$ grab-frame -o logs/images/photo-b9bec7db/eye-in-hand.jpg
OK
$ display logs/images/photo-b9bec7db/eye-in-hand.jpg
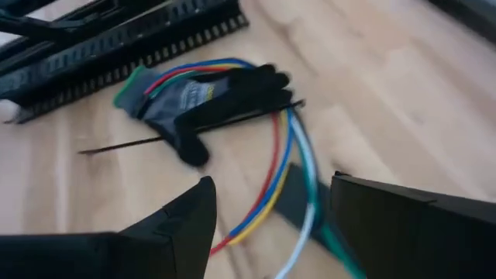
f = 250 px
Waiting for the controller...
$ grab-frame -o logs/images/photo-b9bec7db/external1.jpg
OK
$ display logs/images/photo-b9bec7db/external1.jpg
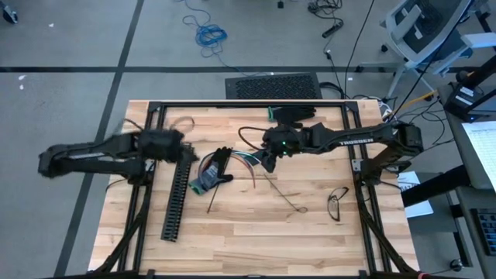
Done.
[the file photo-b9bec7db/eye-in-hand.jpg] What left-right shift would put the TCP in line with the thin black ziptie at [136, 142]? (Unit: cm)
15.6 centimetres to the left.

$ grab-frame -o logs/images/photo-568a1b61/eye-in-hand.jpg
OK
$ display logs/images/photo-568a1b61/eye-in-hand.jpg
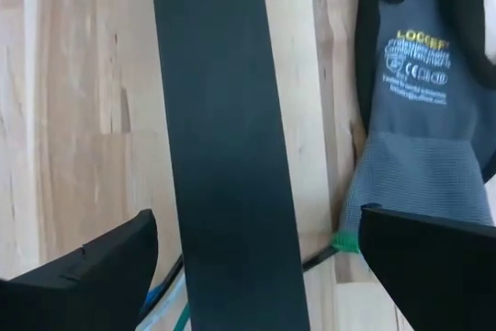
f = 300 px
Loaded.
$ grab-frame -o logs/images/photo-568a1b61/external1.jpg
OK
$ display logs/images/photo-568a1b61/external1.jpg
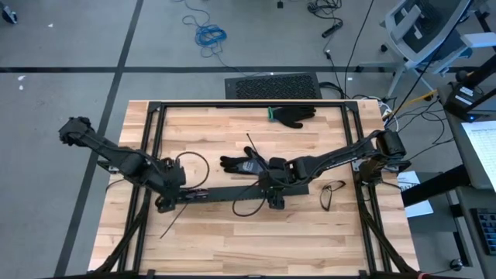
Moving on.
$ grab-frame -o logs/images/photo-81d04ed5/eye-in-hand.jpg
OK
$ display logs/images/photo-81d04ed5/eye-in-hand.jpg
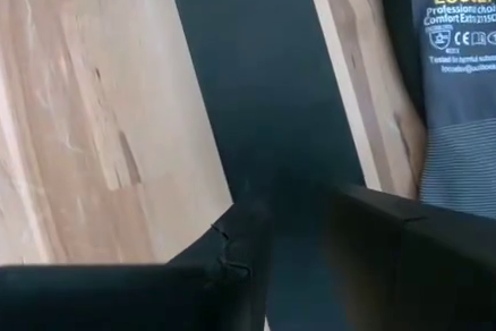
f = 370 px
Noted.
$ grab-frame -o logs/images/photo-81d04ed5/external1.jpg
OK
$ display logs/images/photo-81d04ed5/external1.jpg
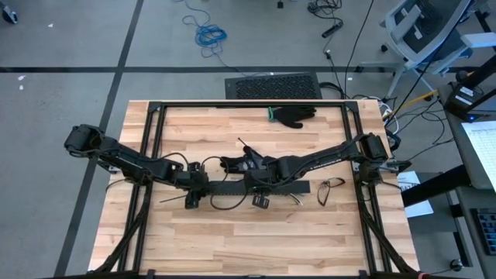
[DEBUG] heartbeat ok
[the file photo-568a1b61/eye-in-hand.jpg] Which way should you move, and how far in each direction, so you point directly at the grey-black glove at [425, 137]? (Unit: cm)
10.2 centimetres to the right; 1.3 centimetres up.

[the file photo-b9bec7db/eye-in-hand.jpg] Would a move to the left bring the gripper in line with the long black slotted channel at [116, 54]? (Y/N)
Y.

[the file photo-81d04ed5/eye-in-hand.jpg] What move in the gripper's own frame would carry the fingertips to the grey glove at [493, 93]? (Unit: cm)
10.2 centimetres to the right; 1.2 centimetres up; 7.3 centimetres forward.

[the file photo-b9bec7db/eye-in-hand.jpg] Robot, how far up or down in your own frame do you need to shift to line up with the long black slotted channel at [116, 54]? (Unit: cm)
4.6 centimetres up.

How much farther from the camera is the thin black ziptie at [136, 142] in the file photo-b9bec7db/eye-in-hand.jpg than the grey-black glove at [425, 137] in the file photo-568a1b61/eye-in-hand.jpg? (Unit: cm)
15.5 centimetres.

